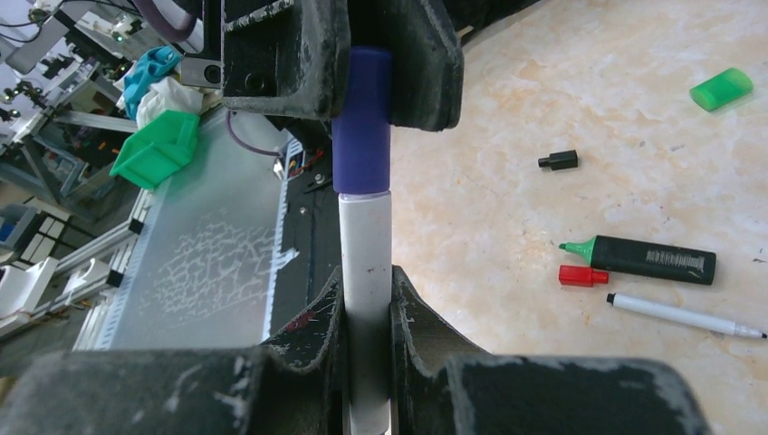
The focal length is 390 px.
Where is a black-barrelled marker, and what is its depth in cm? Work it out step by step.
Pixel: (656, 259)
Endpoints: (634, 274), (639, 241)
Size in the image = √((639 - 634)² + (274 - 241)²) = 33 px
Real size ≈ 2.5 cm
Distance = focal length · real size / size in the image = 390 · 2.5 / 33 = 29.5 cm
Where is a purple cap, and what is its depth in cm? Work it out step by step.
Pixel: (362, 119)
Endpoints: (360, 194), (361, 46)
Size in the image = √((361 - 360)² + (194 - 46)²) = 148 px
Real size ≈ 3.1 cm
Distance = focal length · real size / size in the image = 390 · 3.1 / 148 = 8.2 cm
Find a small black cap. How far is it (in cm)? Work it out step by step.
Pixel: (556, 160)
Endpoints: (538, 164), (577, 158)
Size in the image = √((577 - 538)² + (164 - 158)²) = 39 px
Real size ≈ 3.4 cm
Distance = focal length · real size / size in the image = 390 · 3.4 / 39 = 34.0 cm
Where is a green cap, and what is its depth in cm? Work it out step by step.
Pixel: (722, 89)
Endpoints: (715, 76), (729, 103)
Size in the image = √((729 - 715)² + (103 - 76)²) = 30 px
Real size ≈ 2.5 cm
Distance = focal length · real size / size in the image = 390 · 2.5 / 30 = 32.5 cm
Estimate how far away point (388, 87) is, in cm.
8.0
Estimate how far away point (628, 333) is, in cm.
27.2
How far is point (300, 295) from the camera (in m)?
0.45
